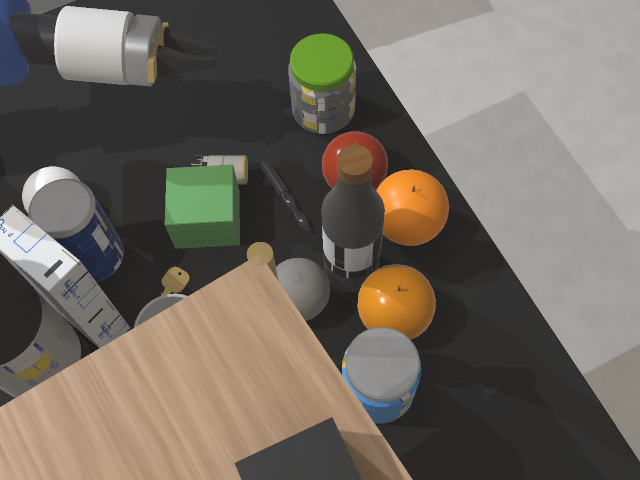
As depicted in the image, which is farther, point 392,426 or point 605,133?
point 605,133

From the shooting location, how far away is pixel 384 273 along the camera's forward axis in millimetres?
800

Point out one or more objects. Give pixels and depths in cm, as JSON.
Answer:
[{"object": "bottle", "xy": [352, 222], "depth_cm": 72.4}]

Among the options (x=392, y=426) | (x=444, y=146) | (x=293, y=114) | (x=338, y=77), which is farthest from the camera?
(x=444, y=146)

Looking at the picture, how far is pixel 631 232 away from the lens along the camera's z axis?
1.837 meters

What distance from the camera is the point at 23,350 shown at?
68.1 cm

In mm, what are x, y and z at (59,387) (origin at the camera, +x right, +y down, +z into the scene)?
(-168, 95, 511)

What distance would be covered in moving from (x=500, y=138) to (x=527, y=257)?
1.053 feet

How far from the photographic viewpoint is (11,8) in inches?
31.28

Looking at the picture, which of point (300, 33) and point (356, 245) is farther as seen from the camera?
point (300, 33)

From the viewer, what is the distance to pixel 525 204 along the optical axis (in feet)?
6.149

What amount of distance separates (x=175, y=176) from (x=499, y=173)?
3.968ft

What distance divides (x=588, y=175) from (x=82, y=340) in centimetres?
142.1

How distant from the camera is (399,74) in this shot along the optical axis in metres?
2.039

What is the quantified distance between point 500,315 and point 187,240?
13.72 inches

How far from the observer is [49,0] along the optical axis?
1964mm

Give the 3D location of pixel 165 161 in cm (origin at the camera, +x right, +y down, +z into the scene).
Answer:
(-18.3, -9.3, 93.9)

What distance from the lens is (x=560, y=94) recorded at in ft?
6.569
